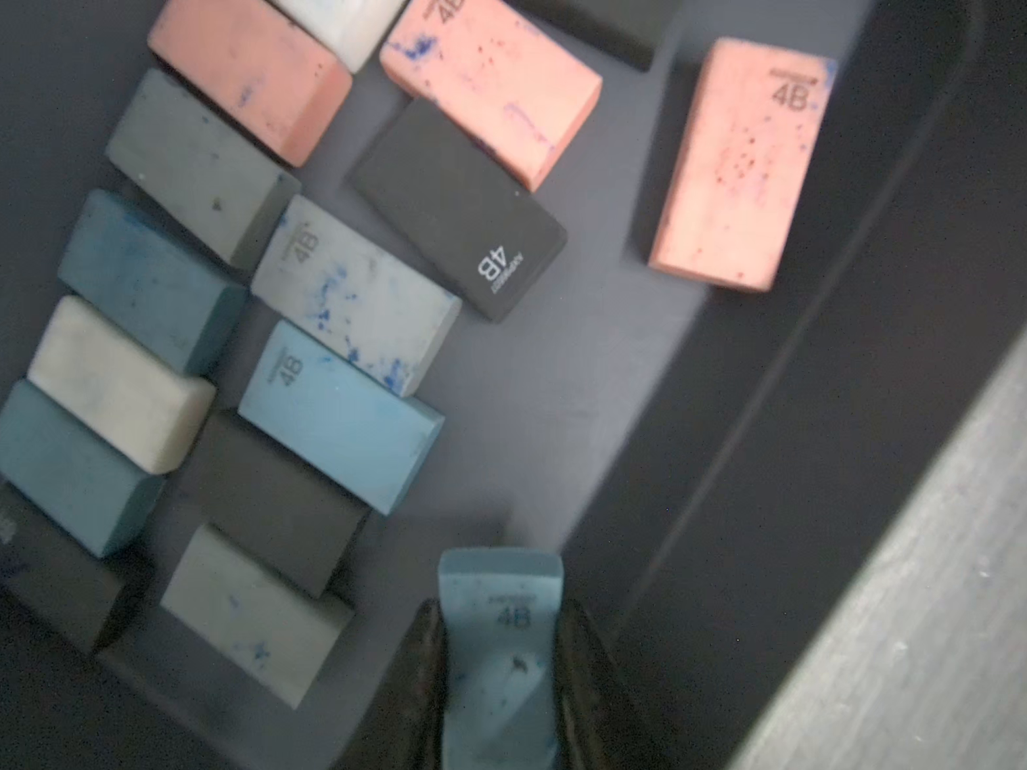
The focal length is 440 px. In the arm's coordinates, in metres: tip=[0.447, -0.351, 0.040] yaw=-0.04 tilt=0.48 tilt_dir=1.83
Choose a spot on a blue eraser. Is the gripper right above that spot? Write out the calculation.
Blue eraser: pixel (493, 682)
Spot straight below the gripper: (493, 628)
Error right in the picture ≈ 0.002 m
Error up in the picture ≈ -0.004 m
Picture right, in the arm's axes = (cos(yaw), sin(yaw)) = (cos(-0.04), sin(-0.04)) = (0.999, -0.040)
Picture up, in the arm's axes = (-sin(yaw), cos(yaw)) = (0.040, 0.999)
Move = error right × picture right + error up × picture up = 0.002 × (0.999, -0.040) + (-0.004) × (0.040, 0.999) = (0.002, -0.004) m
Target = tip + move = (0.447, -0.351) + (0.002, -0.004) = (0.449, -0.355) m
Distance to move = √(0.002² + (-0.004)²) = 0.004 m
Lined up (within 0.02 m)? 0.004 < 0.02, so yes
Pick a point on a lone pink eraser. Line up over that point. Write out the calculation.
Lone pink eraser: pixel (732, 164)
Spot straight below the gripper: (493, 628)
Error right in the picture ≈ 0.050 m
Error up in the picture ≈ 0.092 m
Picture right, in the arm's axes = (cos(yaw), sin(yaw)) = (cos(-0.04), sin(-0.04)) = (0.999, -0.040)
Picture up, in the arm's axes = (-sin(yaw), cos(yaw)) = (0.040, 0.999)
Move = error right × picture right + error up × picture up = 0.050 × (0.999, -0.040) + 0.092 × (0.040, 0.999) = (0.054, 0.090) m
Target = tip + move = (0.447, -0.351) + (0.054, 0.090) = (0.501, -0.261) m
Distance to move = √(0.054² + 0.090²) = 0.105 m
Lined up before moving (within 0.02 m)? 0.105 ≥ 0.02, so no
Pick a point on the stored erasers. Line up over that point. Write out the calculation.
Stored erasers: pixel (288, 286)
Spot straight below the gripper: (493, 628)
Error right in the picture ≈ -0.048 m
Error up in the picture ≈ 0.070 m
Picture right, in the arm's axes = (cos(yaw), sin(yaw)) = (cos(-0.04), sin(-0.04)) = (0.999, -0.040)
Picture up, in the arm's axes = (-sin(yaw), cos(yaw)) = (0.040, 0.999)
Move = error right × picture right + error up × picture up = -0.048 × (0.999, -0.040) + 0.070 × (0.040, 0.999) = (-0.045, 0.072) m
Target = tip + move = (0.447, -0.351) + (-0.045, 0.072) = (0.402, -0.279) m
Distance to move = √((-0.045)² + 0.072²) = 0.085 m
Lined up before moving (within 0.02 m)? 0.085 ≥ 0.02, so no
